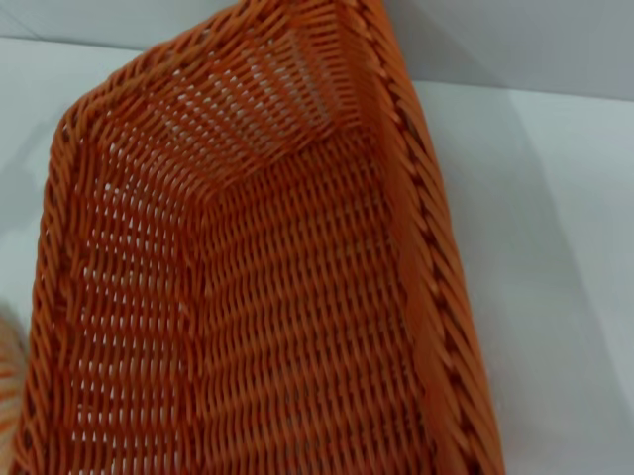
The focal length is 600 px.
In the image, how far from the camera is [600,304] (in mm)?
271

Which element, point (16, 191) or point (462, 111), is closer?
point (462, 111)

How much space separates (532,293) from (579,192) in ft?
0.18

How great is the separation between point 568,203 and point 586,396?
0.09 m

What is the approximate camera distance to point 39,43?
2.032ft

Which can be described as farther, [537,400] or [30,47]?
[30,47]

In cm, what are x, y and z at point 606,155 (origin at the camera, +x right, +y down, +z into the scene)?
(13.8, -4.1, 29.5)

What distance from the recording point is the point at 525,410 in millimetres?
271

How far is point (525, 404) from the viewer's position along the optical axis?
27.2cm

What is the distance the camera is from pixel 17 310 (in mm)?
467

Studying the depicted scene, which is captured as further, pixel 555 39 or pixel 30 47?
pixel 30 47

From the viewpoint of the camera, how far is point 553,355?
27.3 centimetres

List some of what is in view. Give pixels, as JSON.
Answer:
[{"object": "basket", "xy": [296, 297]}]

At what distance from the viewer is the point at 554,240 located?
0.957 ft

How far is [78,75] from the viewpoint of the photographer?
0.56 m

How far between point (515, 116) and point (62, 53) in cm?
45.6

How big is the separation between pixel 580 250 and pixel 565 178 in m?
0.04

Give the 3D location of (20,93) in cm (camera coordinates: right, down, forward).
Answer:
(-30.1, -14.5, 60.1)
